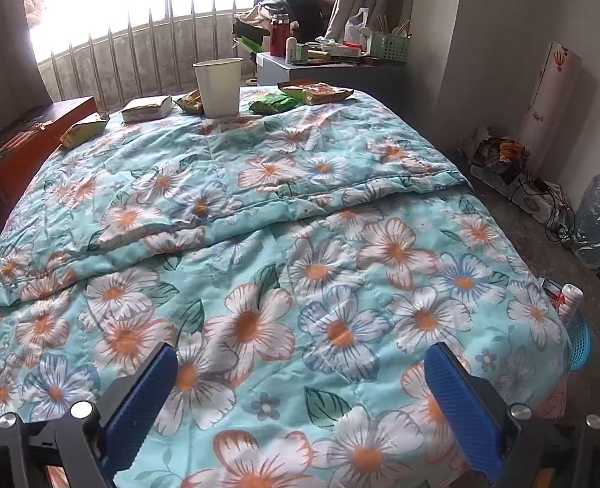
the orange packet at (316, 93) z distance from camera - 0.460 m
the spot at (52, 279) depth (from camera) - 0.215 m
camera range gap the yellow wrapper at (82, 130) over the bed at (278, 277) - 0.146 m
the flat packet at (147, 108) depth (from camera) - 0.410 m
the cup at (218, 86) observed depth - 0.380 m
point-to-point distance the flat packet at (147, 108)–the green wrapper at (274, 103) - 0.203 m
